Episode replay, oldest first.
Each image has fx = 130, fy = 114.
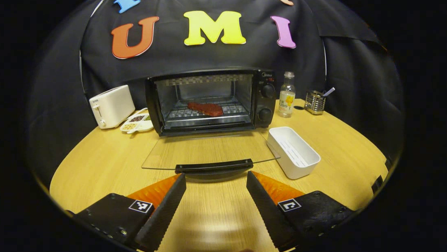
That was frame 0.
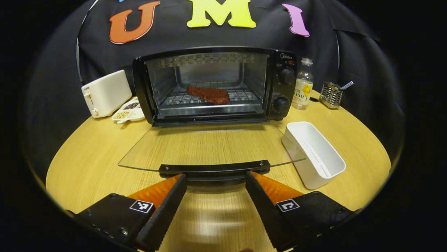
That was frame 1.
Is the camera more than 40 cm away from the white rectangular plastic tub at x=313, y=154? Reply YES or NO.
NO

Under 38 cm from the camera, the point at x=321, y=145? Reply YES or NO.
YES

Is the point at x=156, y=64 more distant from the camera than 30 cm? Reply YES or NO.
NO

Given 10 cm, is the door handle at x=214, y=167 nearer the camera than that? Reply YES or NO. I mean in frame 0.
NO

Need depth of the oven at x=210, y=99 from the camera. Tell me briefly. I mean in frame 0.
About 50.5 cm.

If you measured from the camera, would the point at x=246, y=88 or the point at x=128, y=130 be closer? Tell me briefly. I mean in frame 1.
The point at x=128, y=130, I think.

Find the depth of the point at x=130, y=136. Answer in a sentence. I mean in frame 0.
The camera is 35.6 cm from the point at x=130, y=136.

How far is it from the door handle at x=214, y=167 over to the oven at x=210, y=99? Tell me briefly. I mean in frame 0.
Just about 35.3 cm.

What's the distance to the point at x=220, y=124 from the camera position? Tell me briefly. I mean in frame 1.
Depth: 28.8 cm.

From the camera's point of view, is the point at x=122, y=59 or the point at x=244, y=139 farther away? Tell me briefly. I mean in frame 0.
The point at x=122, y=59.

